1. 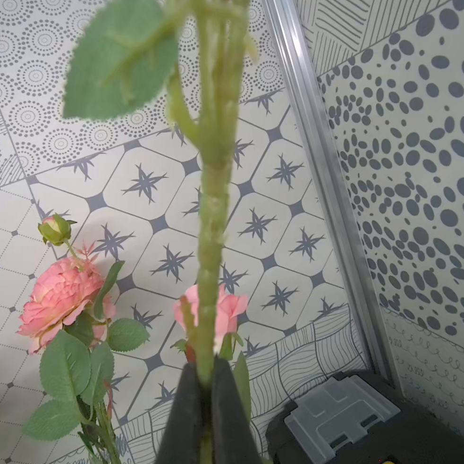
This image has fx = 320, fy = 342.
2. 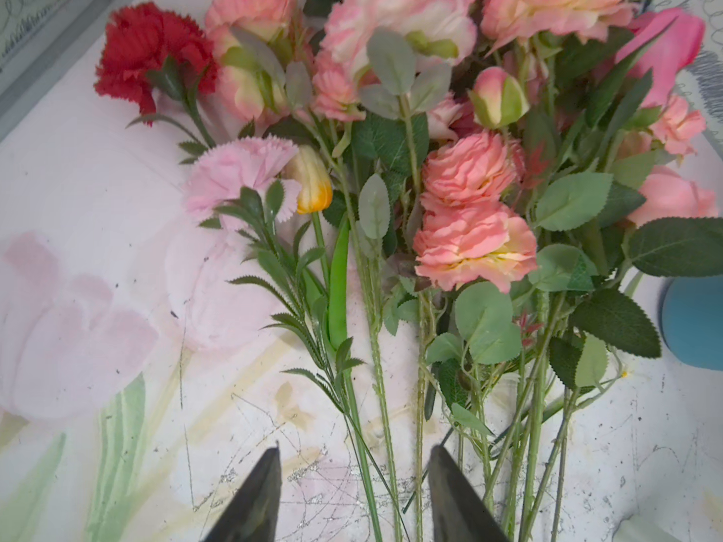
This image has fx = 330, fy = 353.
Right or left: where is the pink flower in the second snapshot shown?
Right.
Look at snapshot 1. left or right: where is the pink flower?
Left.
